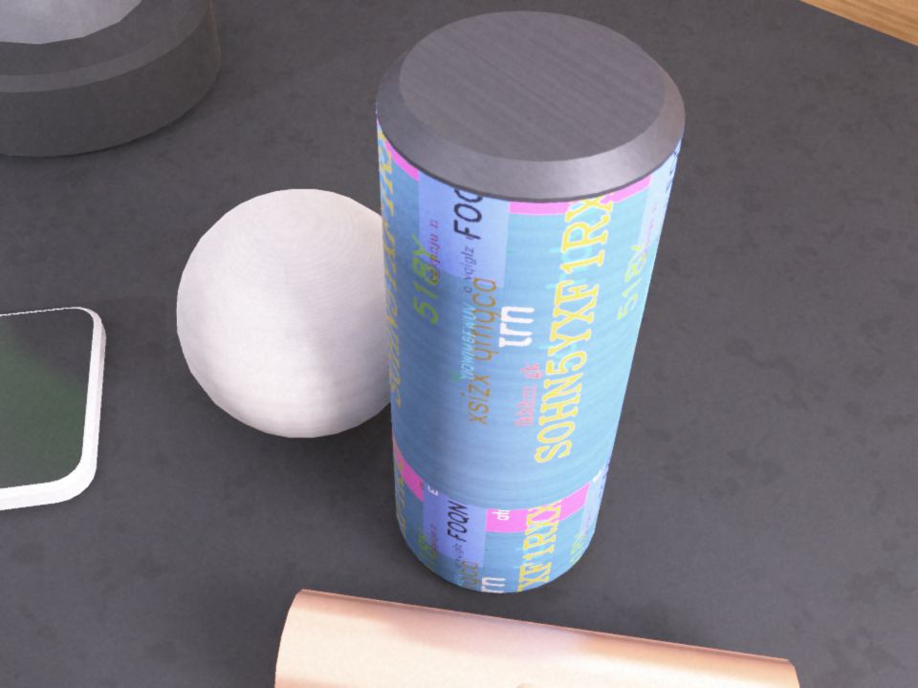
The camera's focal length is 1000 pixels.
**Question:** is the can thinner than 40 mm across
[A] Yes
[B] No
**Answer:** [B] No

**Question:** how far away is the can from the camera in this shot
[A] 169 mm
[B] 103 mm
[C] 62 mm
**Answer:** [A] 169 mm

